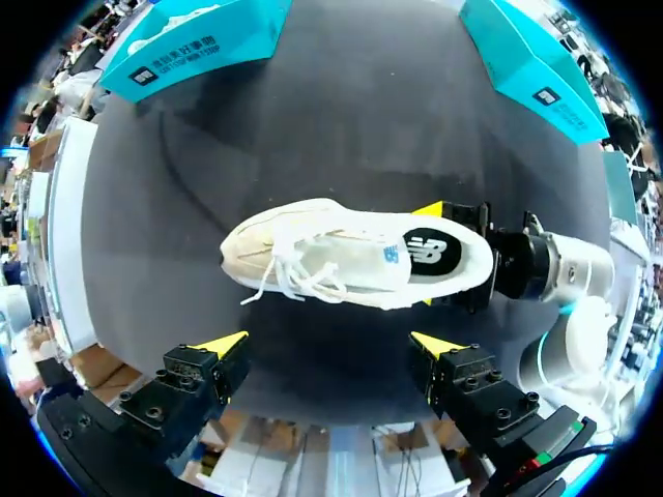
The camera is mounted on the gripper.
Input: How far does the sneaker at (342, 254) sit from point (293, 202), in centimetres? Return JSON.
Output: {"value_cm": 12.0}
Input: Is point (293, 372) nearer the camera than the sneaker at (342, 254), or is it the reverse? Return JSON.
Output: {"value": "sneaker at (342, 254)"}
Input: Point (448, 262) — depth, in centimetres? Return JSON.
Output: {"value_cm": 23.1}
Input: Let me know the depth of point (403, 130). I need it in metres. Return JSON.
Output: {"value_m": 0.260}
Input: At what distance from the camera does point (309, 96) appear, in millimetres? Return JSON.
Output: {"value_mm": 258}
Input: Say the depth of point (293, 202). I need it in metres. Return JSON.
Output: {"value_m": 0.275}
